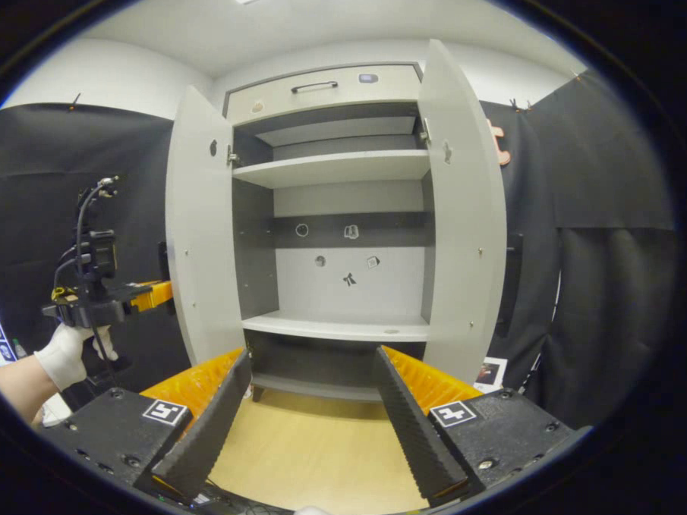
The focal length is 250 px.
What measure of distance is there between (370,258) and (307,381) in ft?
1.664

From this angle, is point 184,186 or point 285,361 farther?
point 285,361

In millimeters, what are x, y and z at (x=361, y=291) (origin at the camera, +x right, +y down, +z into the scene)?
(66, 136, 849)

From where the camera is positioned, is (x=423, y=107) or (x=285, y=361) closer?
(x=423, y=107)

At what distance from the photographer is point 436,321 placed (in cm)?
46.6

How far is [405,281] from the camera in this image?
0.811 m

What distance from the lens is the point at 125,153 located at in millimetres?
701

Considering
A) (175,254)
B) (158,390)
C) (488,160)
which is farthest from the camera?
(175,254)

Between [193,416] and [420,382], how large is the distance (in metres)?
0.108

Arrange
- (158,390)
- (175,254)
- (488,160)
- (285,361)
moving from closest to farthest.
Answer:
(158,390) < (488,160) < (175,254) < (285,361)

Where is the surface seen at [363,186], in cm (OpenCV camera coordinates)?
(6.9, -26.4, 76.8)

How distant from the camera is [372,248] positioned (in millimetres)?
817

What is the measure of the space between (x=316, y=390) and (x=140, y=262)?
1052 millimetres

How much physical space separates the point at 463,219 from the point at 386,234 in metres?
0.486

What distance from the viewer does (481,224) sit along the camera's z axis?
25.1cm

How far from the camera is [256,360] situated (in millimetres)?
743

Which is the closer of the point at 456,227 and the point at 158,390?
the point at 158,390

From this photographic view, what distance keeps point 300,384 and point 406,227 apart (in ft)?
2.175

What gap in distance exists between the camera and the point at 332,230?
0.828 m

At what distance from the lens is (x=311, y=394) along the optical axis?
61.2 cm

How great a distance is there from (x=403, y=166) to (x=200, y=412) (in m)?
0.628

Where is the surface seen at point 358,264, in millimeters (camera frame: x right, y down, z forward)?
(53, 27, 836)

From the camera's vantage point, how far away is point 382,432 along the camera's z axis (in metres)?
0.546
